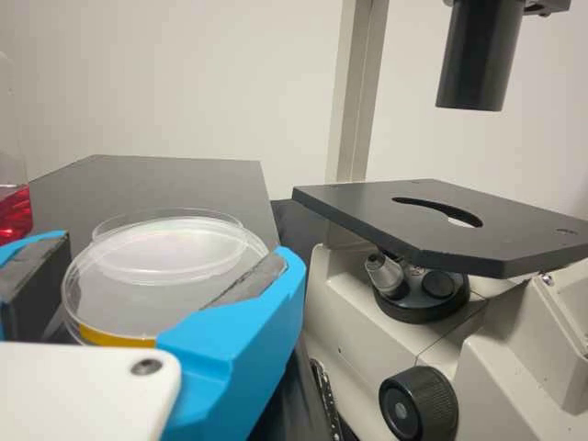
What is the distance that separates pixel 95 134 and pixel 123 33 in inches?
9.98

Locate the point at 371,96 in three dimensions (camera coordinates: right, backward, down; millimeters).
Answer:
(79, -409, -126)

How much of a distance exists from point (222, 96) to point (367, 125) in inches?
26.44

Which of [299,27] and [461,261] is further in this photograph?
[299,27]

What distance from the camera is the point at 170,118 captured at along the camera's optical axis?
1012 millimetres

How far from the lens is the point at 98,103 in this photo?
39.15 inches

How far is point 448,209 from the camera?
33.8cm

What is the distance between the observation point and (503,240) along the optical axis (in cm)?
25.9

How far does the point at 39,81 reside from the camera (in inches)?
38.30

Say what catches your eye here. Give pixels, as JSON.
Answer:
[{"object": "petri dish", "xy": [110, 336]}]

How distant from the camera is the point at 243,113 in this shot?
101.8cm

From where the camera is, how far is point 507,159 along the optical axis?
1079 millimetres

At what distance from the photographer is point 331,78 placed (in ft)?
3.30

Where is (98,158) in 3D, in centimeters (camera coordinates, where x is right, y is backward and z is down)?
(-28.2, -58.1, -8.8)

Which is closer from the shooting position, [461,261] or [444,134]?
[461,261]

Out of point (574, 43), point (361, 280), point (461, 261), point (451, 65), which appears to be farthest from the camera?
point (574, 43)

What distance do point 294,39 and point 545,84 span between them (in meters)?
0.60

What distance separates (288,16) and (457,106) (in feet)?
2.60
